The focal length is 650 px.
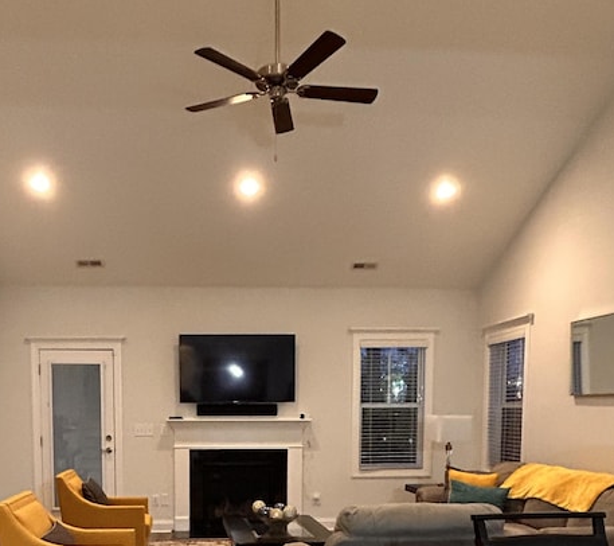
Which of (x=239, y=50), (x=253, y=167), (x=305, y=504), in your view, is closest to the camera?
(x=239, y=50)

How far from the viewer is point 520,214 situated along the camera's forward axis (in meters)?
6.45

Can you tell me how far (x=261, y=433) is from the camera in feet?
23.4

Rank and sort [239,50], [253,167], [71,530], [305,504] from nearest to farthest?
[71,530], [239,50], [253,167], [305,504]

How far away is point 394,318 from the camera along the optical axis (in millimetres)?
7508

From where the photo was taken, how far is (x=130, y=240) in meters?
6.60

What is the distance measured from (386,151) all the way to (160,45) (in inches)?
79.8

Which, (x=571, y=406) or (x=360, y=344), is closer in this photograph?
(x=571, y=406)

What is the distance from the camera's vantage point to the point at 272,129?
554 cm

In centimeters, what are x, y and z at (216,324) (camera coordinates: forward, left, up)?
(734, 101, -59)

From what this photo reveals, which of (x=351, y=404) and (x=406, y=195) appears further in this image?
(x=351, y=404)

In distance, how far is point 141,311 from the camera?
730 cm

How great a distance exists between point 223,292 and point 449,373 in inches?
109

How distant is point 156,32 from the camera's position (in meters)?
4.77

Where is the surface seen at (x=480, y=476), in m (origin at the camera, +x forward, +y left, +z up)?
(5.84, -1.59, -1.87)

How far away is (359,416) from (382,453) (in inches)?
21.2

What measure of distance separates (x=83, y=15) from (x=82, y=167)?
1.46 meters

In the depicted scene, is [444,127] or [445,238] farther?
[445,238]

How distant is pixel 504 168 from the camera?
19.3 feet

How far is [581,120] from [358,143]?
185 cm

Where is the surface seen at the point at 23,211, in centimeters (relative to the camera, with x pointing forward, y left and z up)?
(621, 265, 56)

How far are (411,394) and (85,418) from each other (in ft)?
12.1

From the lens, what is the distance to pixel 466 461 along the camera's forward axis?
24.4ft
